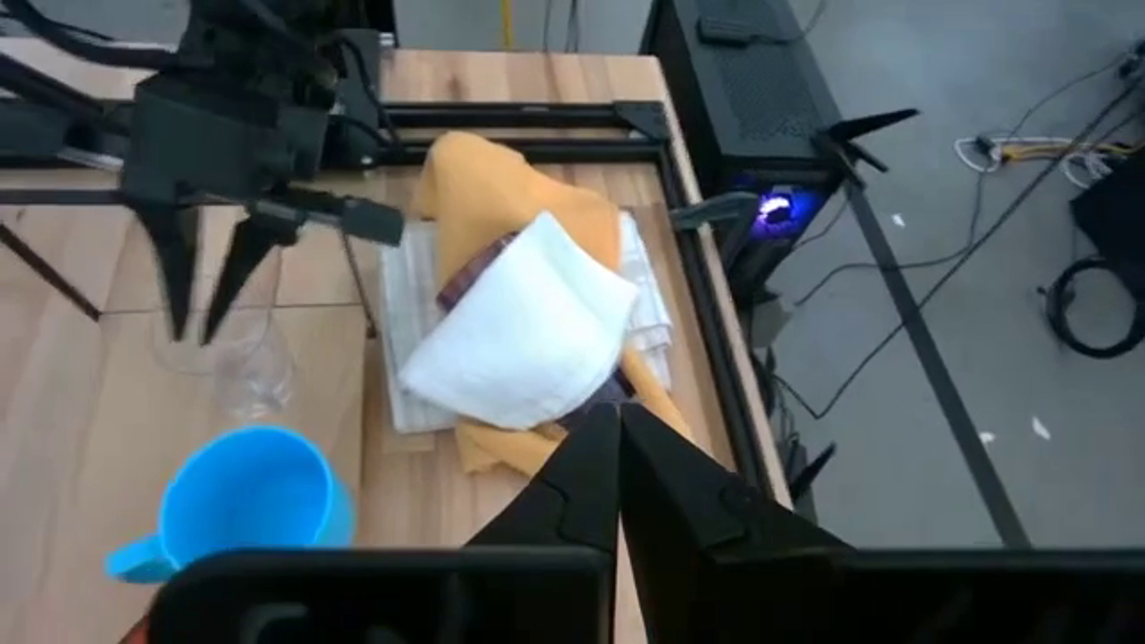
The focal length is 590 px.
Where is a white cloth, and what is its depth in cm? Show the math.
Location: (519, 355)
Edge pixels: (469, 292), (588, 396)
Size in pixels = √((588 − 469)² + (396 − 292)²) = 158 px
Real size ≈ 11.4 cm
Depth = focal length × real size ÷ size in pixels = 590 × 11.4 ÷ 158 = 42.6 cm
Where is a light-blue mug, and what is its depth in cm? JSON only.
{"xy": [256, 494], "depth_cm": 37.8}
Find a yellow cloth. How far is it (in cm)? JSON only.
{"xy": [483, 194], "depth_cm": 51.8}
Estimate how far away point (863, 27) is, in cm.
243.0
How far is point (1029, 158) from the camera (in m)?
2.159
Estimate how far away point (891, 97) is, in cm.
221.7
